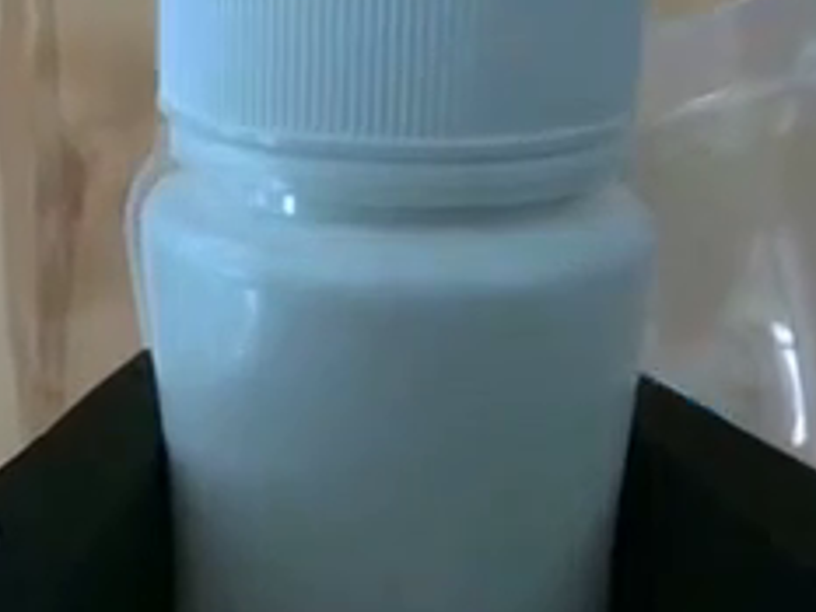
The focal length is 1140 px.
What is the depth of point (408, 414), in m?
0.074
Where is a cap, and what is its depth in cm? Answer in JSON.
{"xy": [400, 22], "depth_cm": 7.1}
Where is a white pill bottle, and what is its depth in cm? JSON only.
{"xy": [400, 302], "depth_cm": 7.2}
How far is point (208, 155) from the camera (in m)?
0.080
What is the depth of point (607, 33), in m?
0.074
